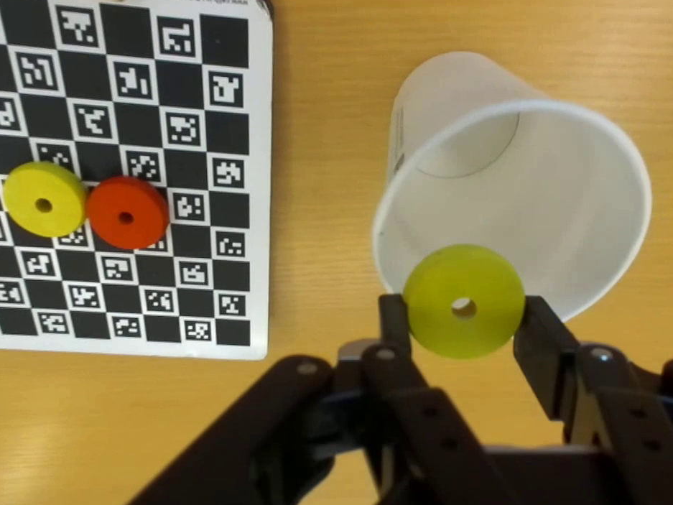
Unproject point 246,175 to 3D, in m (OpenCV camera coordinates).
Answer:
(-0.043, -0.038, 0.261)

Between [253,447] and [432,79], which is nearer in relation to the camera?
[253,447]

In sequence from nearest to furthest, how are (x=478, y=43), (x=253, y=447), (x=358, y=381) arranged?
(x=253, y=447), (x=358, y=381), (x=478, y=43)

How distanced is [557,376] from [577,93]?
0.554 feet

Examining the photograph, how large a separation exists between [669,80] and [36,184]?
30.1 cm

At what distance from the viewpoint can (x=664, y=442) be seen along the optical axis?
86 mm

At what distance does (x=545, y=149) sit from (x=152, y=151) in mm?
180

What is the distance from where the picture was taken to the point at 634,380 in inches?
4.37

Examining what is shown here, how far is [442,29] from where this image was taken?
0.232 m

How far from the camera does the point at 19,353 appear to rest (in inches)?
13.71

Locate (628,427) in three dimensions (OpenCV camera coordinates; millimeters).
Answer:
(51, 31, 90)

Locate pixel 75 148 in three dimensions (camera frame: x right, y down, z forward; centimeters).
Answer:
(-12.1, -4.9, 25.4)

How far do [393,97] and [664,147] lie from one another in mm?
143

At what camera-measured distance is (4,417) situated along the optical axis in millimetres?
386

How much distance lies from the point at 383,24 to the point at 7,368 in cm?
31.8

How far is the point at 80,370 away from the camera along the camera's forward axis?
0.357m

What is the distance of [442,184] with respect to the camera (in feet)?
0.861

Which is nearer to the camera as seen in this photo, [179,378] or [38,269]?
[38,269]

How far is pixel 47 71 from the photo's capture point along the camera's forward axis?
0.775ft

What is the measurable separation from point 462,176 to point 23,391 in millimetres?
323

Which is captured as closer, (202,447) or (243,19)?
(202,447)

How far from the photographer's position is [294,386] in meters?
0.112

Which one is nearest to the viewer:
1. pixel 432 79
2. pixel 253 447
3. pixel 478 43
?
pixel 253 447
